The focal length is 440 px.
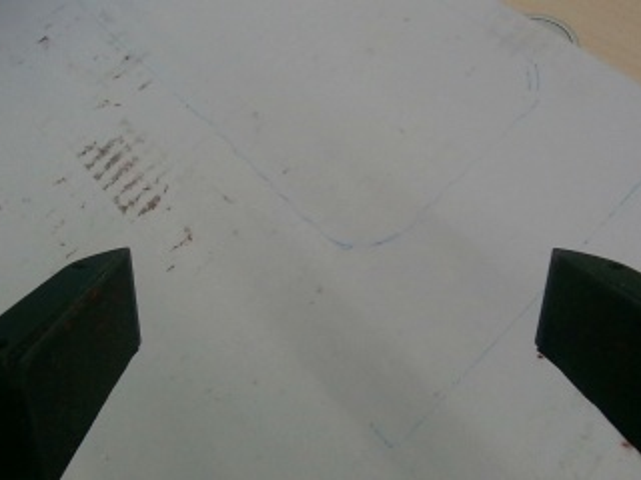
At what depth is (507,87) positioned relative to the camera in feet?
0.895

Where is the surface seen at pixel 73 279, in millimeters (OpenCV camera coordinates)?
(-45, 7, 77)

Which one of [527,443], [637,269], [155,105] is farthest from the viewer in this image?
[155,105]

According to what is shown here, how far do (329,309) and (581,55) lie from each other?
0.224 m

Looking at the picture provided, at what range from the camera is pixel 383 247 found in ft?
0.787

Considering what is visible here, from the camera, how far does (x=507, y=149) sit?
257 mm

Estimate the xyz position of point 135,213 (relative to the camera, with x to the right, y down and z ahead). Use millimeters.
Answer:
(-113, -16, 258)

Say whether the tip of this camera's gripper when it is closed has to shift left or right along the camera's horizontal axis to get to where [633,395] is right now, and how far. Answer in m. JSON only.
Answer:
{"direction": "right", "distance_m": 0.050}

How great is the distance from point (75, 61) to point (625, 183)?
0.366 meters

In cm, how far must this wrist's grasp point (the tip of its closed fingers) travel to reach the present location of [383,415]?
12.6

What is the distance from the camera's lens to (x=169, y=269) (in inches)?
9.58

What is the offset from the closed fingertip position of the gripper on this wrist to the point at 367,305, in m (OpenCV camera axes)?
(0.022, 0.027, 0.116)

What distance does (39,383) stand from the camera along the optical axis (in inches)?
2.37

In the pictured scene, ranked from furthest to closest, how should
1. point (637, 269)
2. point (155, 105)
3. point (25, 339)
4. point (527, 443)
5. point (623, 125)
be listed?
point (155, 105) → point (623, 125) → point (637, 269) → point (527, 443) → point (25, 339)

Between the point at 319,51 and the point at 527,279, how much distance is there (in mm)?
195

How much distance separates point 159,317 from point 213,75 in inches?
6.60

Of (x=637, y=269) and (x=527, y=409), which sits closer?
(x=527, y=409)

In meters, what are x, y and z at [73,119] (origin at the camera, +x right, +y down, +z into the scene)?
(-0.170, -0.083, 0.289)

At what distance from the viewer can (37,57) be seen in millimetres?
313

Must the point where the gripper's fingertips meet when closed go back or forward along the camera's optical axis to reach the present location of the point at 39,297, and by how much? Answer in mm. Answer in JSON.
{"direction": "back", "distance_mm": 42}

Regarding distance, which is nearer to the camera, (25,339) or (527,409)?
(25,339)

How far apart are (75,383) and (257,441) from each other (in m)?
0.157

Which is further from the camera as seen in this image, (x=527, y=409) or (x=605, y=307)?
(x=527, y=409)

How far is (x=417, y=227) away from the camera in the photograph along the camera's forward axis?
243 millimetres

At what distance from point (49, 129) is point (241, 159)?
0.464 ft

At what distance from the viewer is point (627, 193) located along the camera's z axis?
0.241 m

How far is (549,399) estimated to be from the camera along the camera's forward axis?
207 mm
